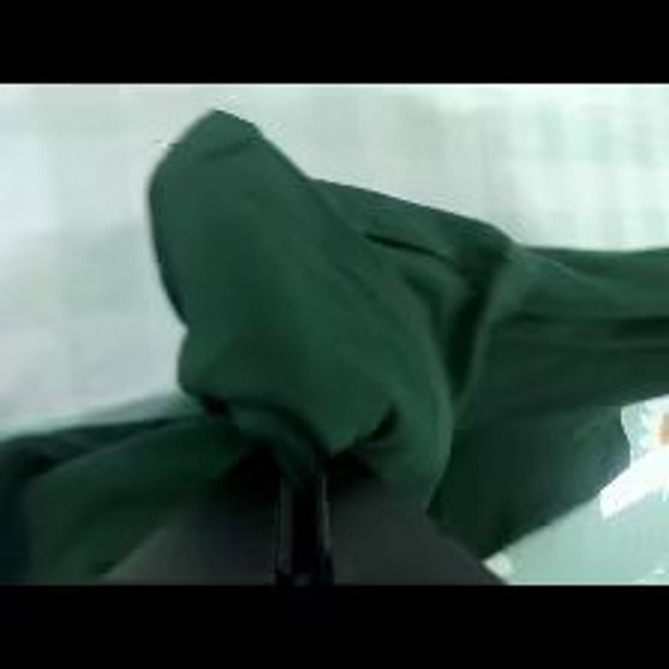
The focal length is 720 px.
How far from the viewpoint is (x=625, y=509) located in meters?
0.622

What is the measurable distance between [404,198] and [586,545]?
32.3 cm

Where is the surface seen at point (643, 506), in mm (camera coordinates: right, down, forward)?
(297, 144, 642)

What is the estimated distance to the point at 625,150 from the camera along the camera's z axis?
67.5cm

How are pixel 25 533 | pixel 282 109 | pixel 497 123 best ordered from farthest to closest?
1. pixel 497 123
2. pixel 282 109
3. pixel 25 533

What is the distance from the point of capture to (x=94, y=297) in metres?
0.326

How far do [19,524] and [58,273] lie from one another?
108 mm

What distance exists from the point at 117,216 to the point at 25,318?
6.6 cm

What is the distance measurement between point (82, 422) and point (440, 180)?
30.0cm

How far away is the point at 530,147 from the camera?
1.868 ft

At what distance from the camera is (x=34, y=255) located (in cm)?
31.0

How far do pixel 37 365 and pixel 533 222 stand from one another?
406mm

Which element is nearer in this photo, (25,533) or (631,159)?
(25,533)

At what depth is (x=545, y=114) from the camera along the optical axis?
1.924 ft

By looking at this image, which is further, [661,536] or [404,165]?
[661,536]

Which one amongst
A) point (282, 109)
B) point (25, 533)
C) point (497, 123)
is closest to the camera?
point (25, 533)

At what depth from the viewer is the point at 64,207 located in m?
0.321

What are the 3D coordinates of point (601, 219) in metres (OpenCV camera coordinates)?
(0.257, -0.112, 0.635)

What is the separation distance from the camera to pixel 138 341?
1.111 feet

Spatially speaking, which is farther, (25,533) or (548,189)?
(548,189)

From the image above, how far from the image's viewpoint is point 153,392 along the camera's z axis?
1.119ft

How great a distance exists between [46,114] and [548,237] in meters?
0.403

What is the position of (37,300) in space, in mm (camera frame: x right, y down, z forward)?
(-118, -20, 309)
